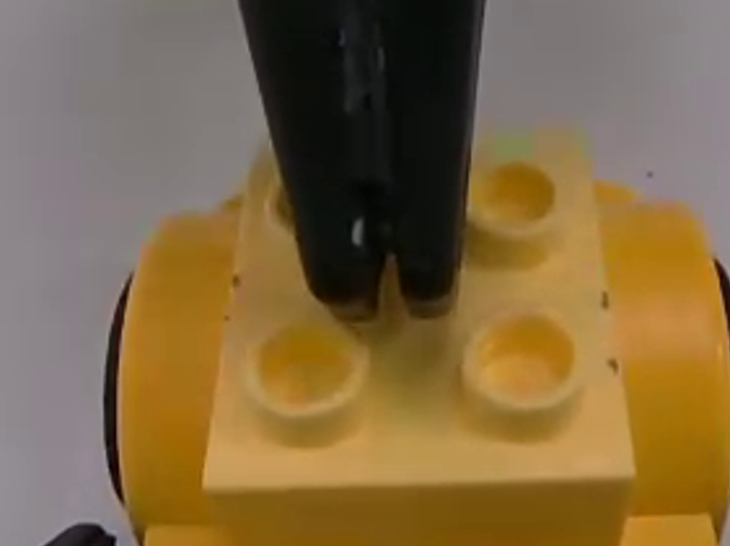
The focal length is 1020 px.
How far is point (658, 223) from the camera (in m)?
0.096
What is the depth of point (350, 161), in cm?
6.7
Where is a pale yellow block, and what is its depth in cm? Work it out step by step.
Pixel: (389, 451)
Edges: (220, 372), (613, 353)
Size in the image = √((613 - 220)² + (372 - 353)²) = 393 px
Physical size ≈ 2.9 cm
Distance from the camera = focal length · physical size / size in the image = 1020 · 2.9 / 393 = 7.5 cm
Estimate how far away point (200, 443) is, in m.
0.087
